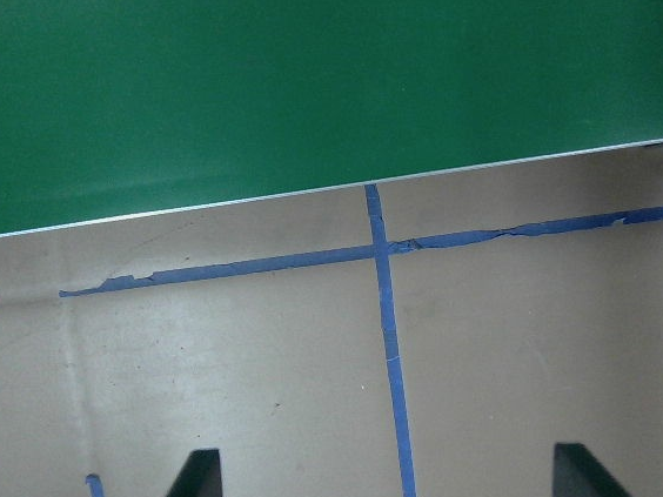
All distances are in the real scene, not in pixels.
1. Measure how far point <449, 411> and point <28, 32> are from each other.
39.1 centimeters
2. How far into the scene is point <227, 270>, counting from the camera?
42.0 centimeters
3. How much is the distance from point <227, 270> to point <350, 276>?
9.4 centimeters
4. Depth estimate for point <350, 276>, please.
41.6 centimeters
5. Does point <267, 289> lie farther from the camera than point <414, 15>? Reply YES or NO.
YES
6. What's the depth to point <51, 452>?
43.5 centimeters
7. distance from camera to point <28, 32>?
34.8 centimeters
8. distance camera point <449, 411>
41.9 centimeters
